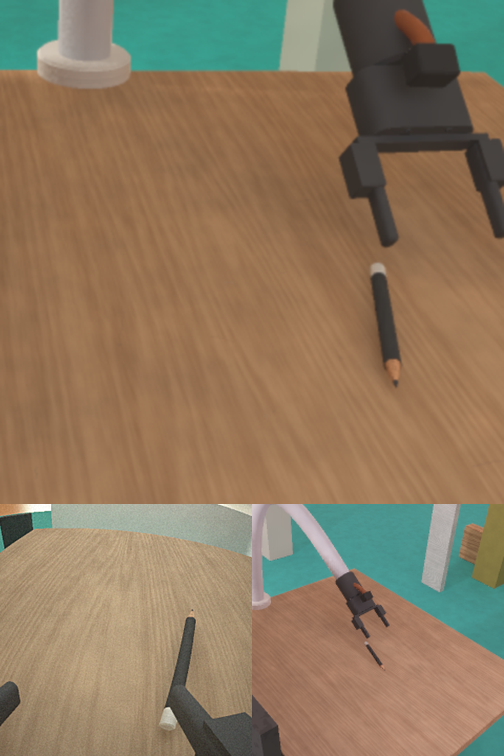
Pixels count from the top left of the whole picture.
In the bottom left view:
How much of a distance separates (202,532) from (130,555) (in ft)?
1.24

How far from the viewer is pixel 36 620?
0.18 m

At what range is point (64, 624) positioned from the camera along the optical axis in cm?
17.8

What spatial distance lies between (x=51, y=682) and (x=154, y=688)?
77 millimetres

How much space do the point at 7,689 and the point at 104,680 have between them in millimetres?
72

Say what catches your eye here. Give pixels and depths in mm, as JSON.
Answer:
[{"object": "pen", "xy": [180, 670], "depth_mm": 140}]

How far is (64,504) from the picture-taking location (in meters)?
0.49

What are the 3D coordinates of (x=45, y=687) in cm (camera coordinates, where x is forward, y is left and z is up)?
(12.9, 5.9, -4.3)

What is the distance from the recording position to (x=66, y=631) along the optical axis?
172mm

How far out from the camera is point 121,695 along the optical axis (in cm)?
13.3

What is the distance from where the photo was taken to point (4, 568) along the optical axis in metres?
0.25

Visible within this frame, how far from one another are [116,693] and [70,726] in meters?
0.04

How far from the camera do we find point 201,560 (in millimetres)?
334

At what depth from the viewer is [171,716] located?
113 mm

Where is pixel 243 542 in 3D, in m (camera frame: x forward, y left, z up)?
(0.532, -0.406, 0.298)
